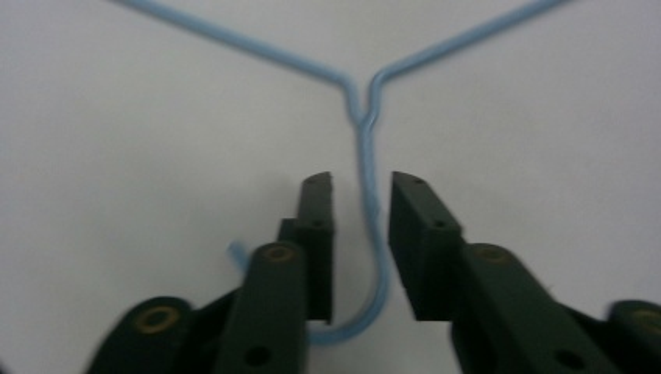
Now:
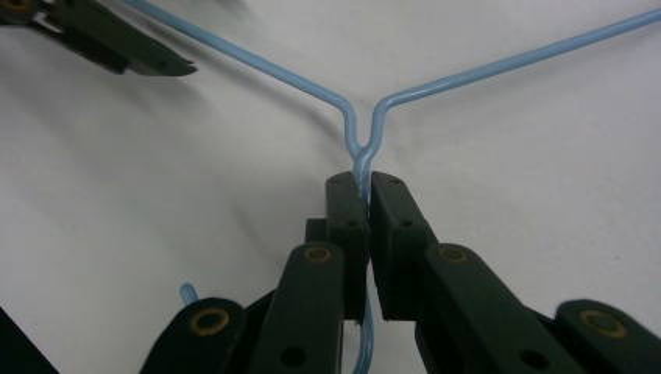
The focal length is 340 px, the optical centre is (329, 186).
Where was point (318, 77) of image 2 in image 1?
[305, 49]
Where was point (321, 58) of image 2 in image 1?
[307, 29]
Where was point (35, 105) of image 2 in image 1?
out of view
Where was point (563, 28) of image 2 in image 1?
out of view
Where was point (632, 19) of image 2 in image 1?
out of view
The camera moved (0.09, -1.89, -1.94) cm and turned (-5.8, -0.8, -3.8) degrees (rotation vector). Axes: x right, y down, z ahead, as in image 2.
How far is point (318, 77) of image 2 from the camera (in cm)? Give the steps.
In image 1: (305, 49)
Lens distortion: small
With the camera's turn undone = (305, 49) rotated by (5.8, 0.8, 3.8) degrees = (319, 6)
Disparity in y = 6 − 77 = -71 px
Pixels from centre = 6 − 186 = -180 px
Depth = (focal length × move down − pixels from centre × move ahead) ÷ disparity = (340 × (-1.89) − (-180) × (-1.94)) ÷ (-71) = (-642.6 − 349.2) ÷ (-71) = -991.8 ÷ (-71) = 14.0 cm
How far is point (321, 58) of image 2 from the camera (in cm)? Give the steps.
In image 1: (307, 29)
Lens distortion: small
With the camera's turn undone = (307, 29) rotated by (5.8, 0.8, 3.8) degrees = (323, -16)
Disparity in y = -16 − 58 = -74 px
Pixels from centre = -16 − 186 = -202 px
Depth = (focal length × move down − pixels from centre × move ahead) ÷ disparity = (340 × (-1.89) − (-202) × (-1.94)) ÷ (-74) = (-642.6 − 391.88) ÷ (-74) = -1034.48 ÷ (-74) = 14.0 cm
